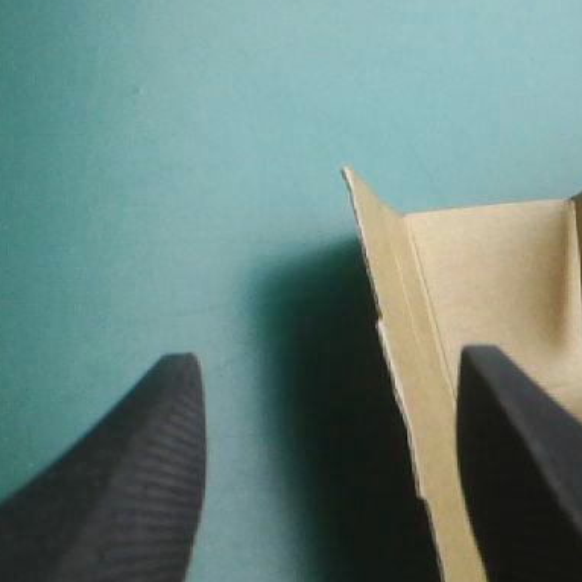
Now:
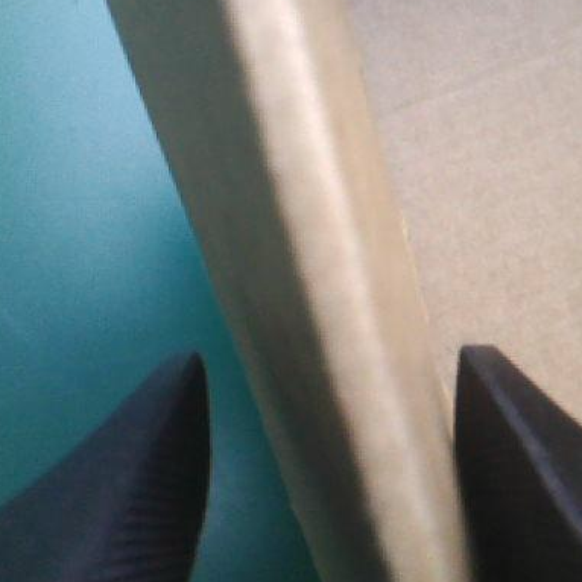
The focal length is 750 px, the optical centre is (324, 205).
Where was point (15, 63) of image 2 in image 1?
[495, 74]
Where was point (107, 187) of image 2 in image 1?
[540, 176]
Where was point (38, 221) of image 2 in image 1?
[495, 181]
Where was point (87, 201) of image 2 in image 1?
[527, 180]
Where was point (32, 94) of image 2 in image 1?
[502, 97]
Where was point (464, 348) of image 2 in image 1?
on the gripper
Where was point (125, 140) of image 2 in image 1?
[555, 149]
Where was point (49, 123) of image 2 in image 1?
[510, 120]
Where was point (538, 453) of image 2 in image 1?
on the gripper
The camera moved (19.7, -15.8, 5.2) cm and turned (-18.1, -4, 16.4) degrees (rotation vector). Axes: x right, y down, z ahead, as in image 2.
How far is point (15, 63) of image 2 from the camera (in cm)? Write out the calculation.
In image 1: (495, 74)
Lens distortion: small
Without the rotation = (495, 74) rotated by (18.1, 4, -16.4) degrees = (488, -256)
Disparity in x = 488 - 15 = 473 px
Pixels from centre = 488 - 324 = 164 px
Depth = (focal length * move right - pixels from centre * move ahead) / disparity = (750 * 19.7 - 164 * 5.2) / 473 = (14775 - 852.8) / 473 = 13922.2 / 473 = 29.4 cm
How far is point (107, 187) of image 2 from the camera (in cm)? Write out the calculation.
In image 1: (540, 176)
Lens distortion: small
Without the rotation = (540, 176) rotated by (18.1, 4, -16.4) degrees = (562, -150)
Disparity in x = 562 - 107 = 455 px
Pixels from centre = 562 - 324 = 238 px
Depth = (focal length * move right - pixels from centre * move ahead) / disparity = (750 * 19.7 - 238 * 5.2) / 455 = (14775 - 1237.6) / 455 = 13537.4 / 455 = 29.8 cm
